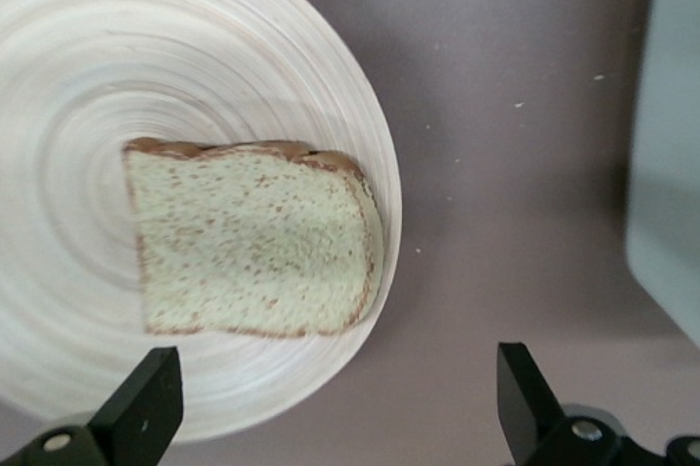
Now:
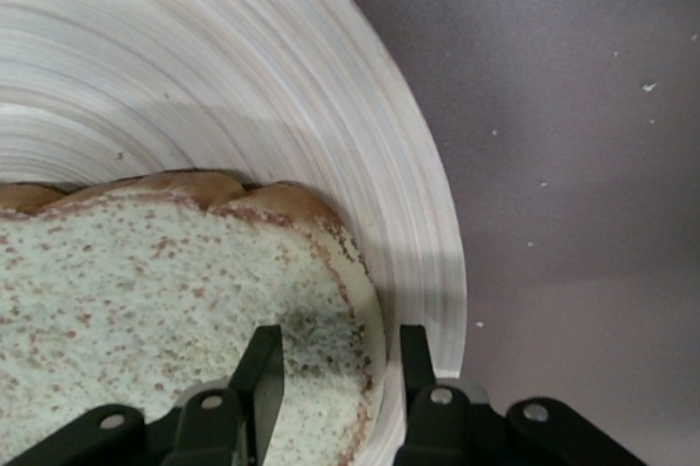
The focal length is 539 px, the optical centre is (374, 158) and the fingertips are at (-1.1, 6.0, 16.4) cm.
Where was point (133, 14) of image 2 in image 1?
[231, 47]
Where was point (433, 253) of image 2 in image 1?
[386, 200]
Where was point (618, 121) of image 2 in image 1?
[501, 124]
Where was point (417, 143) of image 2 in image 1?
[380, 129]
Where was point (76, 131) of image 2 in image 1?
[188, 110]
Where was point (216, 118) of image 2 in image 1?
[271, 107]
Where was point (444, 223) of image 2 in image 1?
[392, 182]
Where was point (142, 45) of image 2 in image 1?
[234, 64]
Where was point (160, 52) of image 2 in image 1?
[243, 68]
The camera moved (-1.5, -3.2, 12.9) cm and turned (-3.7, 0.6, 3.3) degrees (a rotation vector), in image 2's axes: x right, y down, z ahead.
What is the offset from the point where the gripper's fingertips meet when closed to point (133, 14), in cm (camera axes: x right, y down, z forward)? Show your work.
Same point in image 1: (231, 47)
Lens distortion: small
With the camera's turn undone = (231, 47) rotated by (3.7, -0.6, -3.3) degrees = (215, 19)
Disparity in x = 215 - 133 = 82 px
Pixels from centre = 215 - 374 = -159 px
Depth = (focal length * move right - pixels from centre * move ahead) / disparity = (539 * (-1.5) - (-159) * 12.9) / 82 = (-808.5 - (-2051.1)) / 82 = 1242.6 / 82 = 15.2 cm
Right of the camera = (x - centre x) * depth / focal length = (133 - 374) * 15.2 / 539 = -6.8 cm
Down from the camera = (y - centre y) * depth / focal length = (14 - 158) * 15.2 / 539 = -4.1 cm
From the fingertips = (right, down, depth) - fingertips = (-6.8, -4.1, 15.2) - (-1.1, 6.0, 16.4) = (-5.7, -10.1, -1.2) cm
Between the fingers? no
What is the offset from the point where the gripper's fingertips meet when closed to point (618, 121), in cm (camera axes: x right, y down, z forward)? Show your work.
Same point in image 1: (501, 124)
Lens distortion: small
With the camera's turn undone = (501, 124) rotated by (3.7, -0.6, -3.3) degrees = (493, 82)
Disparity in x = 493 - 618 = -125 px
Pixels from centre = 493 - 374 = 119 px
Depth = (focal length * move right - pixels from centre * move ahead) / disparity = (539 * (-1.5) - 119 * 12.9) / (-125) = (-808.5 - 1535.1) / (-125) = -2343.6 / (-125) = 18.7 cm
Right of the camera = (x - centre x) * depth / focal length = (618 - 374) * 18.7 / 539 = 8.5 cm
Down from the camera = (y - centre y) * depth / focal length = (121 - 158) * 18.7 / 539 = -1.3 cm
From the fingertips = (right, down, depth) - fingertips = (8.5, -1.3, 18.7) - (-1.1, 6.0, 16.4) = (9.6, -7.3, 2.3) cm
Between the fingers? no
